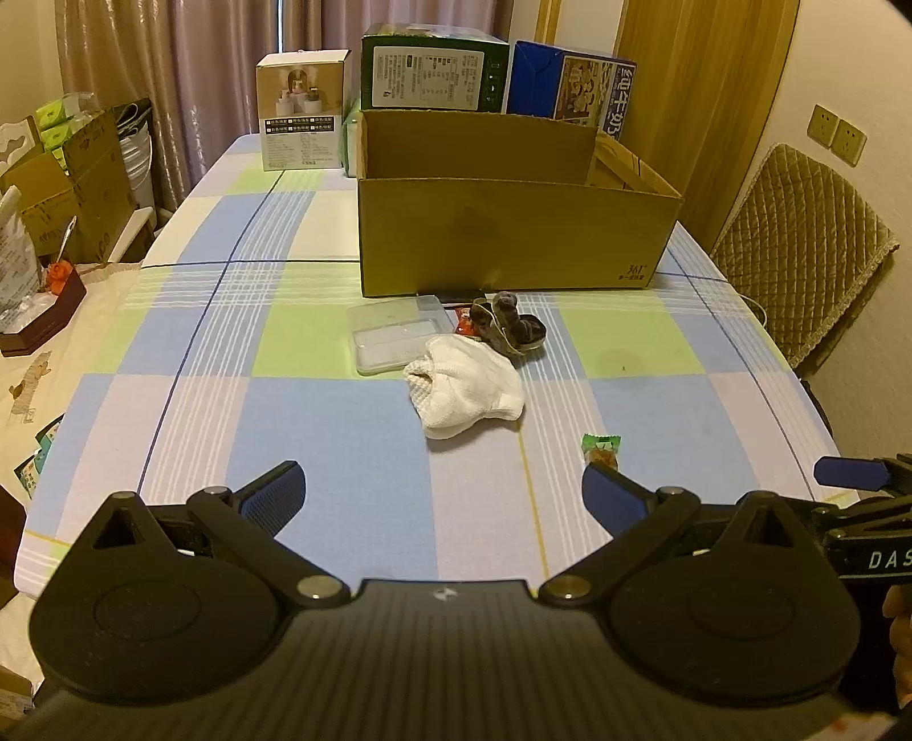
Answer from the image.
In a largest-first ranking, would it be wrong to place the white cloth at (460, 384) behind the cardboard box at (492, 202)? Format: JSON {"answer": "no"}
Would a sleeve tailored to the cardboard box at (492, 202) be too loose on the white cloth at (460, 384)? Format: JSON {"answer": "yes"}
